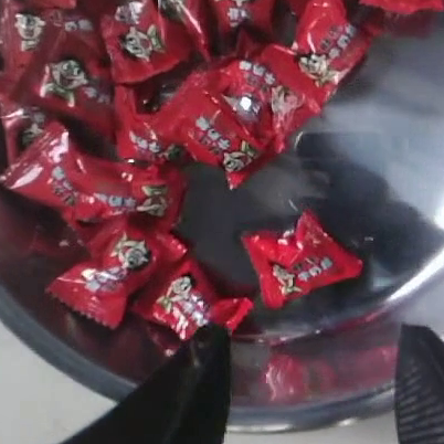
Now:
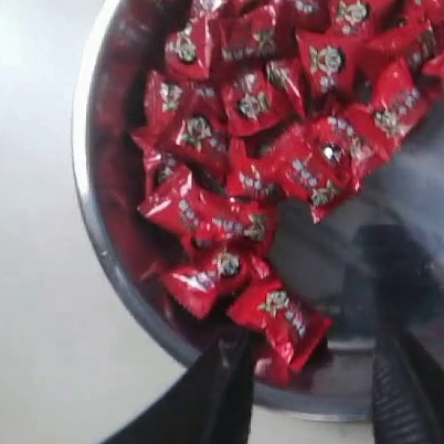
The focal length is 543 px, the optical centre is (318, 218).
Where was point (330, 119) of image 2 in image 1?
[243, 64]
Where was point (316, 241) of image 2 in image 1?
[233, 214]
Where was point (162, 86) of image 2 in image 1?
[18, 18]
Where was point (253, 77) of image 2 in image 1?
[140, 5]
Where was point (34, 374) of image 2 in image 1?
out of view
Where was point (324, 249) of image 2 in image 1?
[243, 223]
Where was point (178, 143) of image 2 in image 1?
[42, 94]
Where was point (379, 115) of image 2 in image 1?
[304, 59]
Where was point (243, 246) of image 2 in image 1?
[144, 224]
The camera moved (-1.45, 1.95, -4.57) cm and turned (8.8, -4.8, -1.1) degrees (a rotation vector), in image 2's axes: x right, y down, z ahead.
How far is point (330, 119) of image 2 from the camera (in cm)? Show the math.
In image 1: (243, 64)
Lens distortion: small
Corrected for the turn = (243, 64) rotated by (-8.8, 4.8, 1.1) degrees = (293, 151)
Shift in x = 293 - 330 = -37 px
Pixels from centre = 293 - 318 = -25 px
Depth = (focal length * move right - pixels from centre * move ahead) / shift = (543 * (-1.45) - (-25) * (-4.57)) / (-37) = (-787.35 - 114.25) / (-37) = -901.6 / (-37) = 24.4 cm
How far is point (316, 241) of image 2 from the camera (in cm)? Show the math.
In image 1: (233, 214)
Lens distortion: small
Corrected for the turn = (233, 214) rotated by (-8.8, 4.8, 1.1) degrees = (278, 296)
Shift in y = 296 - 241 = 55 px
Pixels from centre = 296 - 218 = 78 px
Depth = (focal length * move down - pixels from centre * move ahead) / shift = (543 * 1.95 - 78 * (-4.57)) / 55 = (1058.85 - (-356.46)) / 55 = 1415.31 / 55 = 25.7 cm
